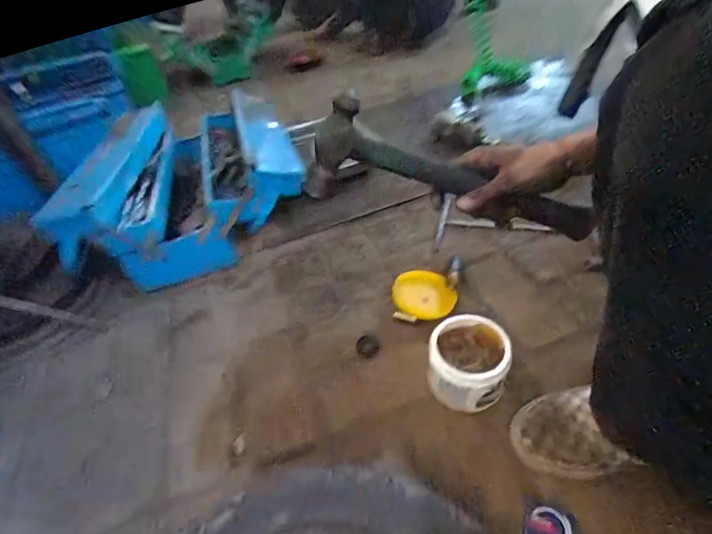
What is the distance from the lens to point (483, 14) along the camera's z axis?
139.0 cm

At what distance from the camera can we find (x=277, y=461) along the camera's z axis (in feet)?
1.649

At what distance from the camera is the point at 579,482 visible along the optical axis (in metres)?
0.434

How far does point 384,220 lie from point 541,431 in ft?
1.772

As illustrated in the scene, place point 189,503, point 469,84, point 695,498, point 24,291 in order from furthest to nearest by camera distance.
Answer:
point 469,84
point 24,291
point 189,503
point 695,498

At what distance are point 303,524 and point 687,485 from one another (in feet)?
1.170

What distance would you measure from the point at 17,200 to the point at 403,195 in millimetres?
1077

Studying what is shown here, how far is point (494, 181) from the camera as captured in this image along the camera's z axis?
419 mm

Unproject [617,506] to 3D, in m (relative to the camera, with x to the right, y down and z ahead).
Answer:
(0.284, 0.260, 0.414)

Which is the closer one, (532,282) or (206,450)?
(206,450)

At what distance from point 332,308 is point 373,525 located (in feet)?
1.226

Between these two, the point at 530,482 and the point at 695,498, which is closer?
the point at 695,498

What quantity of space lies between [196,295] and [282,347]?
24.7 centimetres

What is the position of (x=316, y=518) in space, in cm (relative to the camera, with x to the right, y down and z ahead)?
(-3.8, 24.6, 37.4)

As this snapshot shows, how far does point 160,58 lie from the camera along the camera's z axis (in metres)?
1.791

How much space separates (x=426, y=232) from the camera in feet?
2.693

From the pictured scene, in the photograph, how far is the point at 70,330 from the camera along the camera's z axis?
0.694m

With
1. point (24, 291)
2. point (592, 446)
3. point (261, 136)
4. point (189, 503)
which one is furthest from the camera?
point (261, 136)

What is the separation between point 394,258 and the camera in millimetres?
779

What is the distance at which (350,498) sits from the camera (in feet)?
1.254

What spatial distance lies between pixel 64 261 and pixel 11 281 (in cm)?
8.2

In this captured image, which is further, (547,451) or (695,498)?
(547,451)

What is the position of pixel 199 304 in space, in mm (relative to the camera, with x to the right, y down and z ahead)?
(-308, 73, 749)
